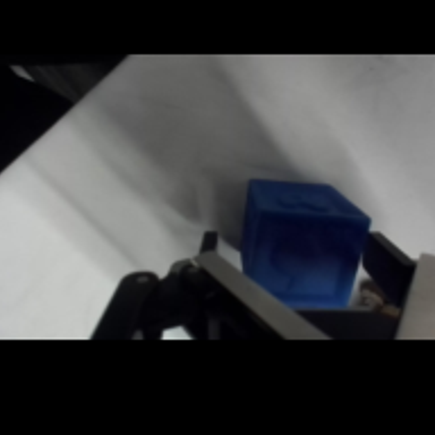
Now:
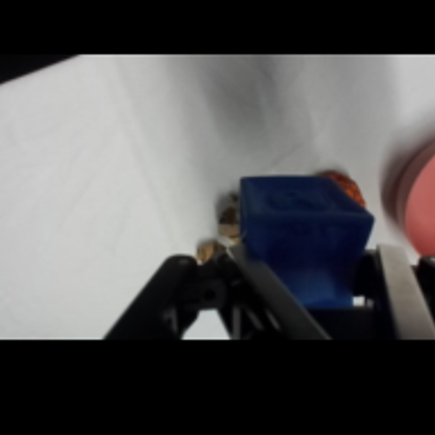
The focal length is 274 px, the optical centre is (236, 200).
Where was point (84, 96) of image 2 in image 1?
[64, 218]
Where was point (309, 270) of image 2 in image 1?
moved
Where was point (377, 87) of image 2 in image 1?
out of view
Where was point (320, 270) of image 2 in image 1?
moved
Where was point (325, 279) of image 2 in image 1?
moved
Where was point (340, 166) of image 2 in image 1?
out of view
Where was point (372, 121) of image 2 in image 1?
out of view
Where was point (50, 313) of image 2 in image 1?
out of view
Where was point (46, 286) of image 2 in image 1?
out of view
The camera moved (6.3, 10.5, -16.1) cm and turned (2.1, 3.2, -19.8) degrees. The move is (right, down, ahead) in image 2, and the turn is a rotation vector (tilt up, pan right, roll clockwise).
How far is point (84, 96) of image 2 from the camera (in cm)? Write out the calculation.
Match in image 1: (64, 218)
Lens distortion: small
Without the rotation = (64, 218) rotated by (-2.1, -3.2, 19.8) degrees = (45, 164)
Shift in y = 164 − 96 = 68 px
Pixels from centre = 164 − 200 = -36 px
Depth = (focal length × move down − pixels from centre × move ahead) ÷ shift = (274 × 10.5 − (-36) × (-16.1)) ÷ 68 = (2877 − 579.6) ÷ 68 = 2297.4 ÷ 68 = 33.8 cm
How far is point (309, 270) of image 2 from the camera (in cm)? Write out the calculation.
Match in image 1: it moved, so can't triangulate
Estimated depth ≈ 11.7 cm
